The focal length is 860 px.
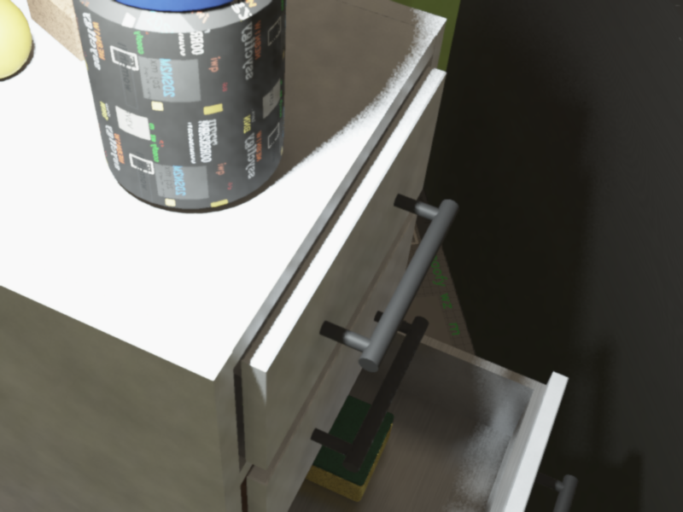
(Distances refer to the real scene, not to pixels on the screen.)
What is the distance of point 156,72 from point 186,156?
0.045 metres

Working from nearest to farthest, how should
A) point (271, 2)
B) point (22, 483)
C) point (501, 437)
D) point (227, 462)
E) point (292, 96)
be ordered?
point (271, 2) → point (227, 462) → point (292, 96) → point (22, 483) → point (501, 437)

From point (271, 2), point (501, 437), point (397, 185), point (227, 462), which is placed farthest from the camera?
point (501, 437)

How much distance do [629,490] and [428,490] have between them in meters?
0.381

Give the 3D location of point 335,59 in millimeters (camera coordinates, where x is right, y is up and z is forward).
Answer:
(-4, 108, 469)

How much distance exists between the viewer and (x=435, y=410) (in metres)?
0.738

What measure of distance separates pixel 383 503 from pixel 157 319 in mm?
385

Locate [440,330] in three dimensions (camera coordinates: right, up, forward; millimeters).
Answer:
(111, -83, 955)

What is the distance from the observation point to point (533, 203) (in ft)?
3.835

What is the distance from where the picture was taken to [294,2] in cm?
49.9

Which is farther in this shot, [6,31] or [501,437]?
[501,437]

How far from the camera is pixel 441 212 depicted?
0.487 m

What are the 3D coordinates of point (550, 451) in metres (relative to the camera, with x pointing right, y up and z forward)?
(0.290, -0.272, 1.190)

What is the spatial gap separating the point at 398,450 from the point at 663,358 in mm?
323

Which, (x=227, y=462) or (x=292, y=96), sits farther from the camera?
(x=292, y=96)

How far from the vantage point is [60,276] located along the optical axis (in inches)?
14.40

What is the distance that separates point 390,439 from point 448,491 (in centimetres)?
6.4

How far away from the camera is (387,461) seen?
2.315 feet

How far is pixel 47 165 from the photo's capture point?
0.406 metres

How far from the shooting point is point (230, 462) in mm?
415

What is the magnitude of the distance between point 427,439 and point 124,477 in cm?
31.3

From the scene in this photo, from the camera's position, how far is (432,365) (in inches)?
27.61
